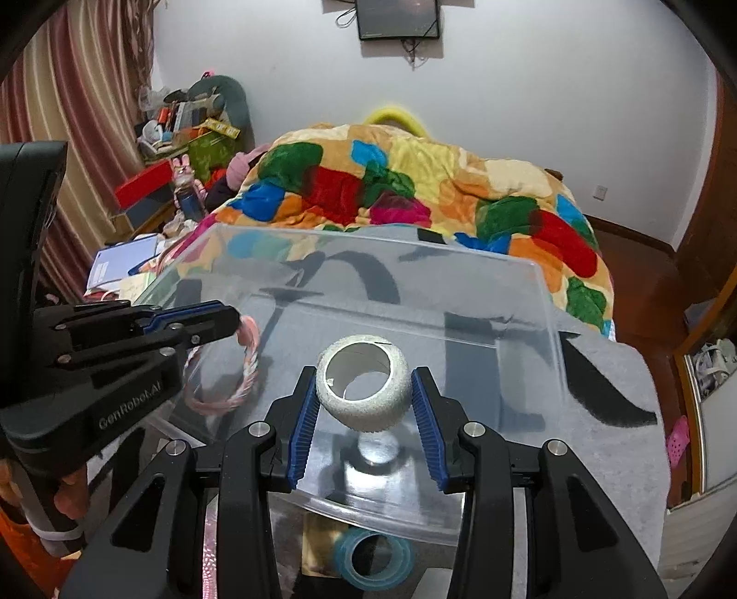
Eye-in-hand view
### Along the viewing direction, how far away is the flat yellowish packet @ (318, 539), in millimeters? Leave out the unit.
109

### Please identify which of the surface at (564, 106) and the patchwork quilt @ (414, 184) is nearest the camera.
patchwork quilt @ (414, 184)

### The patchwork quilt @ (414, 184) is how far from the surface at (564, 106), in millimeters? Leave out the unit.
1210

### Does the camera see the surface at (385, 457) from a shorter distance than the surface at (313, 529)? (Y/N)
N

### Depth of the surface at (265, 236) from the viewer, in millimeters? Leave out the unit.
206

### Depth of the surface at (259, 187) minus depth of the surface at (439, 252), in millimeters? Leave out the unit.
423

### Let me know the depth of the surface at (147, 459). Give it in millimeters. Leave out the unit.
143

